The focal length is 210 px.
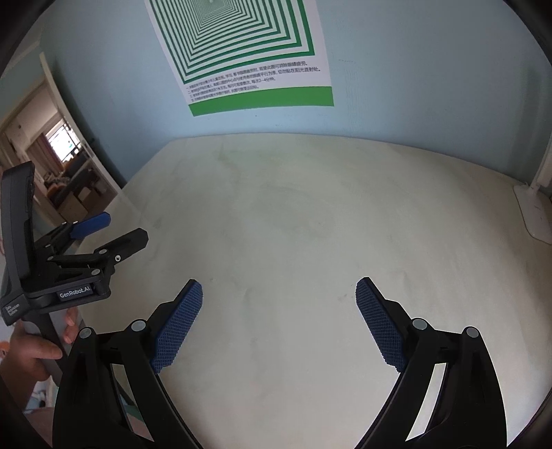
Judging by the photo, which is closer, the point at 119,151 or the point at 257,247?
the point at 257,247

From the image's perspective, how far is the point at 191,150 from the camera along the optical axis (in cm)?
61.6

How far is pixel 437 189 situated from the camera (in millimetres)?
298

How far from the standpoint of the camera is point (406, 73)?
276 millimetres

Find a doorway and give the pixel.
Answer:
(59, 165)

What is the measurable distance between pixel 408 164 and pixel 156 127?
925 mm

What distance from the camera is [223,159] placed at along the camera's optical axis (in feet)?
1.687

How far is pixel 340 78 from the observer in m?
0.356

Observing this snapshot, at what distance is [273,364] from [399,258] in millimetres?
206

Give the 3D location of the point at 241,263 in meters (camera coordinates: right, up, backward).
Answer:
(-0.053, -0.054, -0.307)

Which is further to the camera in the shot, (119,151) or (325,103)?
(119,151)

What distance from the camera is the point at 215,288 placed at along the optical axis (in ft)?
0.949

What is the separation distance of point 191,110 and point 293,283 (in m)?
0.648

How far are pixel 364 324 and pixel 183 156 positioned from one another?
2.159ft

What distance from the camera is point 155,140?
0.816 metres

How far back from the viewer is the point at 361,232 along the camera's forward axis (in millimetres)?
288

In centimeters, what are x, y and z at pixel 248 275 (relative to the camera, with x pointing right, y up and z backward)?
(-4.1, -6.8, -29.2)

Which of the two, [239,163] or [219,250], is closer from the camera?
[219,250]
